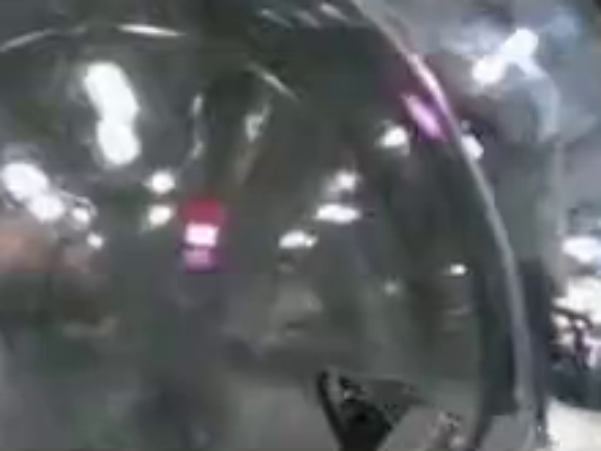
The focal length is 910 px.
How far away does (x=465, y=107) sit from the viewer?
37.1 cm

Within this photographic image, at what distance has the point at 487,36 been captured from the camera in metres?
0.368

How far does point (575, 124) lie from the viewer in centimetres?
36.2

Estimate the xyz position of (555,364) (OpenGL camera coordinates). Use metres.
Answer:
(0.093, -0.052, -0.369)

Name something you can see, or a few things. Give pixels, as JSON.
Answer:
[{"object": "door glass", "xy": [132, 184]}]

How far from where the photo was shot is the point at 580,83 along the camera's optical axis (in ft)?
1.187

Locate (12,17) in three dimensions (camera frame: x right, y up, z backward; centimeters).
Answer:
(-14.9, 10.8, -44.8)

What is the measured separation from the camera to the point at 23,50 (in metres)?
0.449

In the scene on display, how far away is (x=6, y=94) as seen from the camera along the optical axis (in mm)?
455

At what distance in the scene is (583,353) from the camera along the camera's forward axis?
366mm

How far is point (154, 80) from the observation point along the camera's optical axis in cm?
43.5
